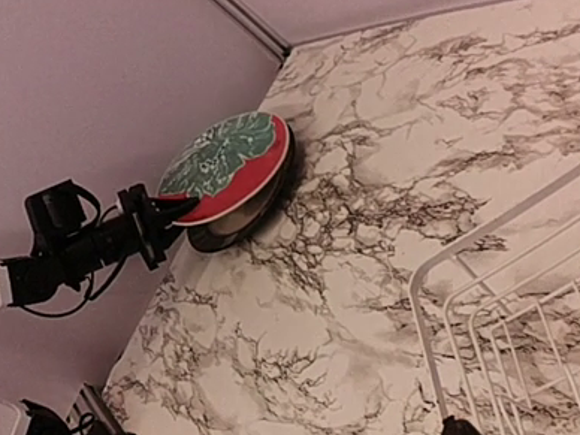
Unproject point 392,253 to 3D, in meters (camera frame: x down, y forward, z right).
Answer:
(0.036, 0.501, 0.101)

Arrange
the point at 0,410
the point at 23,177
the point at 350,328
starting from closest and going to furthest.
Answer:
the point at 350,328 < the point at 0,410 < the point at 23,177

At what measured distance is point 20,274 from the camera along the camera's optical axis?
56.1 cm

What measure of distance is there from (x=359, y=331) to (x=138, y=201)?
0.33m

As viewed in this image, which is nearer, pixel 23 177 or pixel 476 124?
pixel 476 124

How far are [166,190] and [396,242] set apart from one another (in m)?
0.39

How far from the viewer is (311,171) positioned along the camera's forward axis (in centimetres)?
67.4

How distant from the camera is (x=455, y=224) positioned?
0.46 m

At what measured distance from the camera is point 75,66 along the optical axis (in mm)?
766

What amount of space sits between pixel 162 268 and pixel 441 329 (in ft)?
1.78

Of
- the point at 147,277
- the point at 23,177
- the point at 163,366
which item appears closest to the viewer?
the point at 163,366

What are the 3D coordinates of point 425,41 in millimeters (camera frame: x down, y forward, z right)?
(-231, 638, 180)

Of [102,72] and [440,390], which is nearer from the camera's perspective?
[440,390]

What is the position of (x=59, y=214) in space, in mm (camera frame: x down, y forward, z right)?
(-2, 606, -291)

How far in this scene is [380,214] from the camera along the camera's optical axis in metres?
0.54

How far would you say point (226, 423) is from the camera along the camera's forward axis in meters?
0.54

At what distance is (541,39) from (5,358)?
2.900 ft

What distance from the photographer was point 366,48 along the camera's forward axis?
73.0cm

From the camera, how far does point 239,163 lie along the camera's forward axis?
0.72 metres

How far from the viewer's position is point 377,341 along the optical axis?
1.507ft

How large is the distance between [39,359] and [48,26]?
0.55 m

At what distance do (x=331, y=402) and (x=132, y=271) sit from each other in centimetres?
49.9

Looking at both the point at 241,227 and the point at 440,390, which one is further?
the point at 241,227
